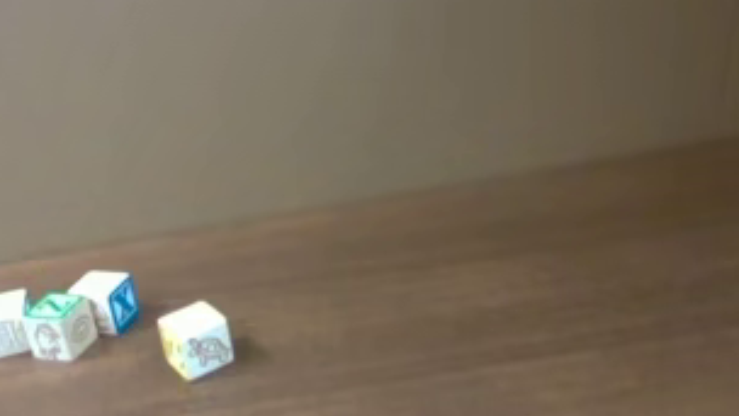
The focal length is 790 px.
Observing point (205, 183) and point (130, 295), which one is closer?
point (130, 295)

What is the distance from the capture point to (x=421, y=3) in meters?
0.60

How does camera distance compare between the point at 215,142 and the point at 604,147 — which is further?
the point at 604,147

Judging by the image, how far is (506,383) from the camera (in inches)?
16.38

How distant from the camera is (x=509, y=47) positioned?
24.75 inches

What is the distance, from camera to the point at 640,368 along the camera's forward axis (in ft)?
1.37

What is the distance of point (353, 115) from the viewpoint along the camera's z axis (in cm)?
62.1

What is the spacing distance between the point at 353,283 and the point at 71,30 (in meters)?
0.27

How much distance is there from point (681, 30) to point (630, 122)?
8.3cm

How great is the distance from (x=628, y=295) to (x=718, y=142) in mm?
281

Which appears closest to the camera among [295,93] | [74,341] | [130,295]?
[74,341]

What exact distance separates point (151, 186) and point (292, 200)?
11.2cm

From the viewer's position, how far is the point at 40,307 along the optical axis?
0.47 m

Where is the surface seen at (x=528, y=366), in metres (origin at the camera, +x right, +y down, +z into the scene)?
(0.085, 0.085, 0.428)

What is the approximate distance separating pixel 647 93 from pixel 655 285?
0.776 ft

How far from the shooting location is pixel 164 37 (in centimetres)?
56.6

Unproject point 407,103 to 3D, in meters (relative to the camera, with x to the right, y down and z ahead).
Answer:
(0.029, -0.082, 0.628)

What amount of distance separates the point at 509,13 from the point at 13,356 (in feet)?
1.42

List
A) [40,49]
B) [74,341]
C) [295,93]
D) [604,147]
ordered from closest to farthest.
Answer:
[74,341]
[40,49]
[295,93]
[604,147]

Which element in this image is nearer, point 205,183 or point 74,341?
point 74,341

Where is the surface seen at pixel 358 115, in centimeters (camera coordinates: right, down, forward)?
(-1.0, -7.2, 62.2)

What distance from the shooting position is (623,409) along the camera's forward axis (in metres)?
0.39

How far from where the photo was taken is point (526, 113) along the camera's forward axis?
65.5 cm
